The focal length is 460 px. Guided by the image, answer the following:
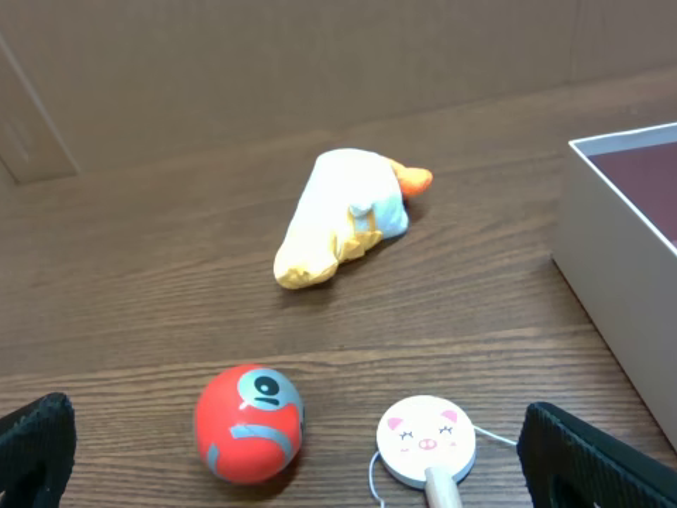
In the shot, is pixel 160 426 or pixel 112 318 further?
pixel 112 318

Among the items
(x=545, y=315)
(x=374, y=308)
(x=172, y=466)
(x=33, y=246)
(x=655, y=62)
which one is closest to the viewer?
(x=172, y=466)

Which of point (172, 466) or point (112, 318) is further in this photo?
point (112, 318)

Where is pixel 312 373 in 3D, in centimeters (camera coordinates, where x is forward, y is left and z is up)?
(29.7, 1.7, -7.7)

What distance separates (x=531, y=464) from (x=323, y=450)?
0.586ft

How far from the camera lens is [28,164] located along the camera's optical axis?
2.074 feet

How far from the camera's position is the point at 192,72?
1.815 ft

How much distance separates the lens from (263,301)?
0.36m

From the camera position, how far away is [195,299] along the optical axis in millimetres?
376

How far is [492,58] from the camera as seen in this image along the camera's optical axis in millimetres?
549

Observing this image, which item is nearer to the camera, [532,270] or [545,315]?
[545,315]

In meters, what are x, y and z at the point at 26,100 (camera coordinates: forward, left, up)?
(0.574, 0.416, 0.204)

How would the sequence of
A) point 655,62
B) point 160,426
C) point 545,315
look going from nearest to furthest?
point 160,426
point 545,315
point 655,62

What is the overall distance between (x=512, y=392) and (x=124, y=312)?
30.4cm

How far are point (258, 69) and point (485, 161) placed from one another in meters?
0.29

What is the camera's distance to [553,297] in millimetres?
315

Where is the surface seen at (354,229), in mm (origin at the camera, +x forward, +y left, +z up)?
(352, -12, 19)

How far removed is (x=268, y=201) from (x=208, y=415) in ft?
0.96

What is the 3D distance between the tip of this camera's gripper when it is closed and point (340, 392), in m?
0.20

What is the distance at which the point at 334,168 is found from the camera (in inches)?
14.32

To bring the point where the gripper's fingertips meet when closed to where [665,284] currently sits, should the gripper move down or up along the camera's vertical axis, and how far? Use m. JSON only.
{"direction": "up", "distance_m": 0.021}

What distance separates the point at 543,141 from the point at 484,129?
6.7 cm

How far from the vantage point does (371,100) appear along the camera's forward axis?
579 mm

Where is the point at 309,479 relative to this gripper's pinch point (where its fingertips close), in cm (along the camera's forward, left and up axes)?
(14.8, 0.7, -8.6)

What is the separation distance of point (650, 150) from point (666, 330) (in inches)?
4.90

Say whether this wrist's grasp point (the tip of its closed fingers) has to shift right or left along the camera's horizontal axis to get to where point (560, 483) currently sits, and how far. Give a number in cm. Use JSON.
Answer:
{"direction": "right", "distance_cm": 4.9}

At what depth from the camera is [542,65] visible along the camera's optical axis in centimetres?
55.5
